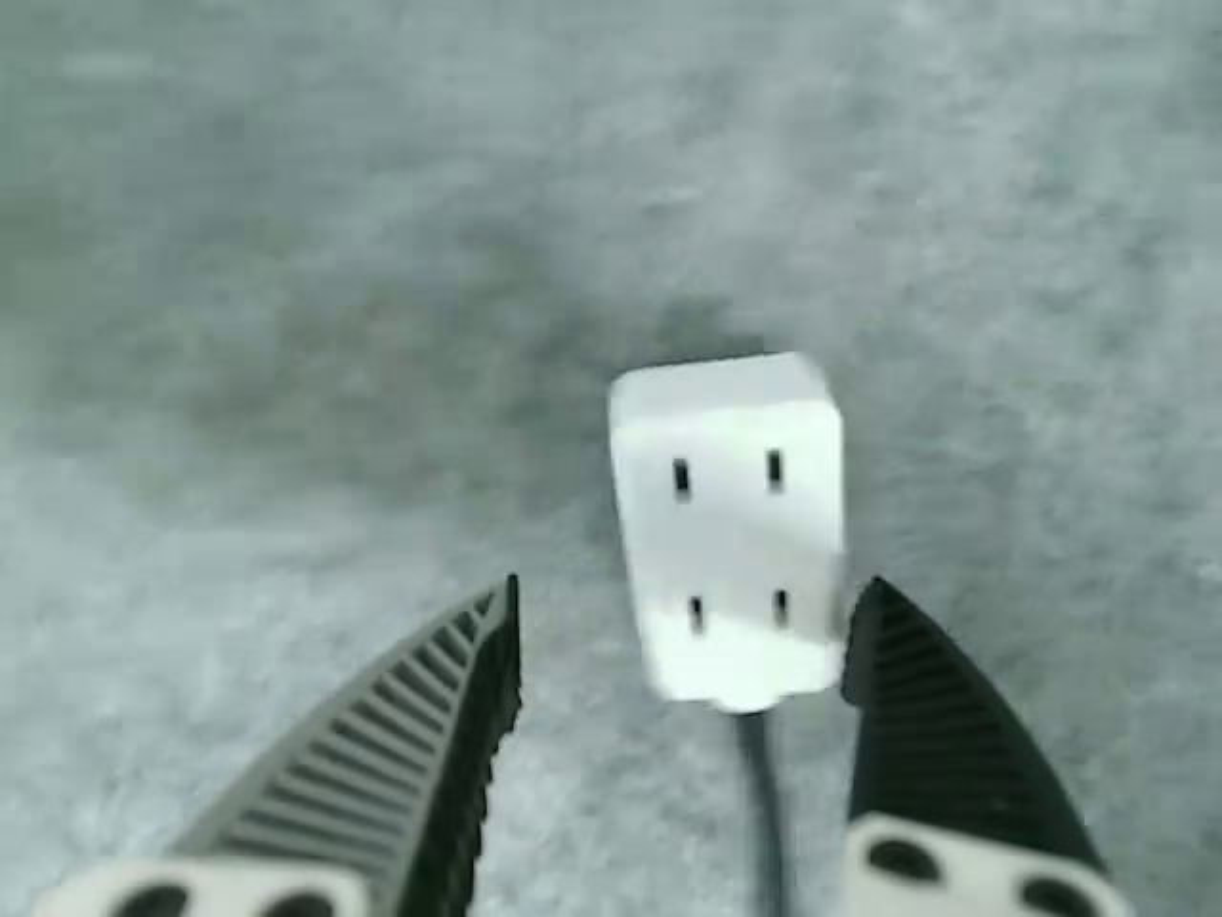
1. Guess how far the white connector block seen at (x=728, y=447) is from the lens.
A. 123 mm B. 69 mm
A
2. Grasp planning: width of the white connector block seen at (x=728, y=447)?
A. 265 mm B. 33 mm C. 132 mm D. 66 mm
B
